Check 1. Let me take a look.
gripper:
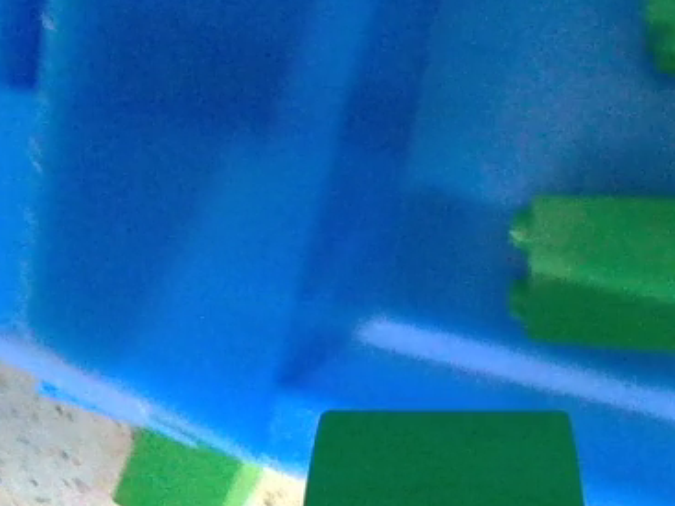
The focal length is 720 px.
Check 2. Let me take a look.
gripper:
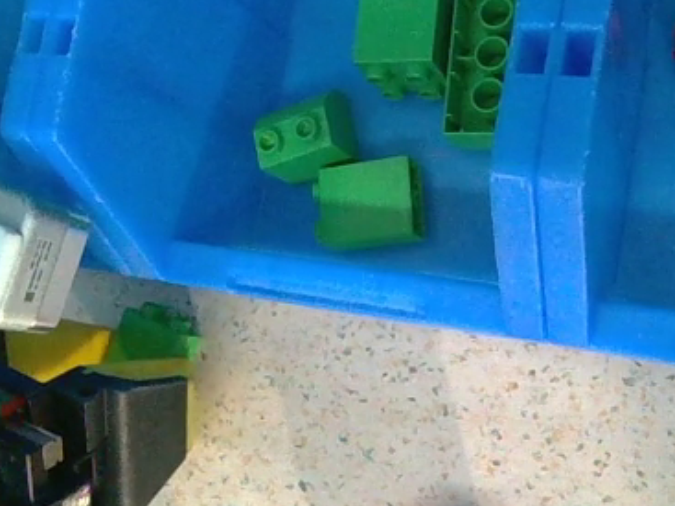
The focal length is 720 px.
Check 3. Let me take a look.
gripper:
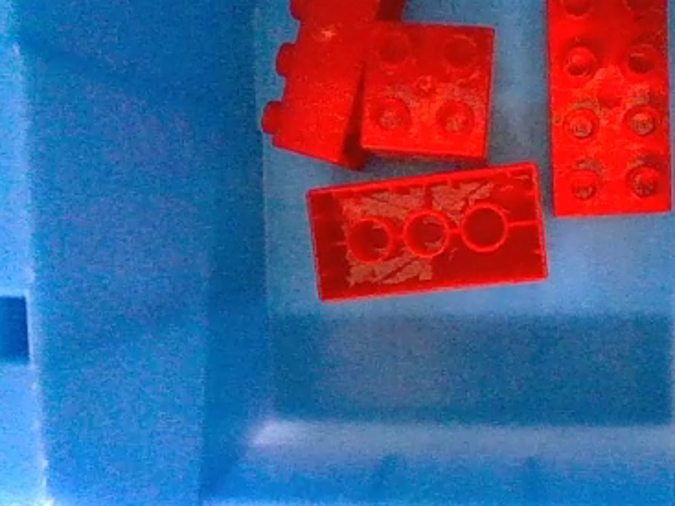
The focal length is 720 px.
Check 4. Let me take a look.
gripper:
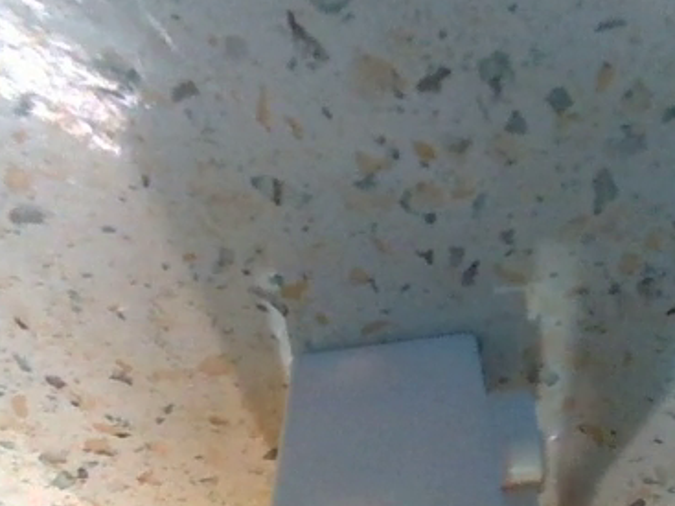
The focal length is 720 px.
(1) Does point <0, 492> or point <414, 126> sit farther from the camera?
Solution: point <0, 492>
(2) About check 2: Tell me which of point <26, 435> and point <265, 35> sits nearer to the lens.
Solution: point <26, 435>
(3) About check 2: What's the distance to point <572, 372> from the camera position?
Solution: 10.1 inches
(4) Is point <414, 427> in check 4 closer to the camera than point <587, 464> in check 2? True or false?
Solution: true
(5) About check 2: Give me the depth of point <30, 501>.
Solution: 9.1 inches
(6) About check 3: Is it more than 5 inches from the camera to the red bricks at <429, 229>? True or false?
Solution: true
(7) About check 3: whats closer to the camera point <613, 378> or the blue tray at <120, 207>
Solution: the blue tray at <120, 207>
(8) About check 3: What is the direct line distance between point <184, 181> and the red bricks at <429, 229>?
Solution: 2.6 inches
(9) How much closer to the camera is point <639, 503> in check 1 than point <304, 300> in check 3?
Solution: 4.7 inches
